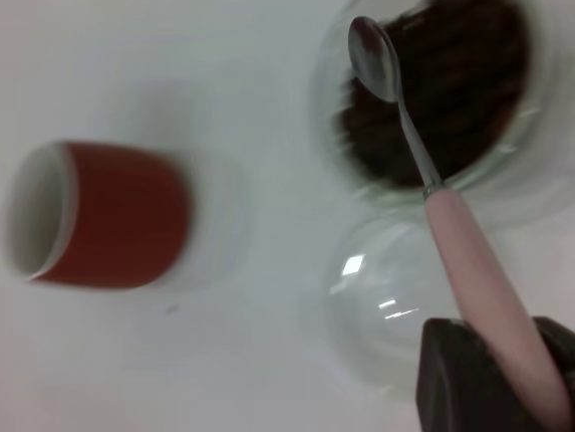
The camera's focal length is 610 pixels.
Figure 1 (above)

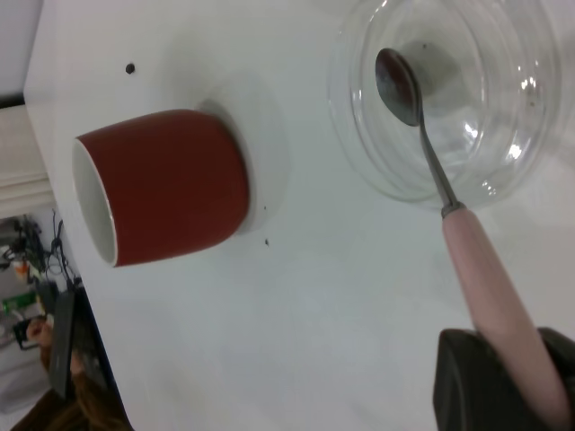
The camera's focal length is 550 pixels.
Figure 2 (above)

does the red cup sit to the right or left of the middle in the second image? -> left
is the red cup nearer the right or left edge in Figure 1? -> left
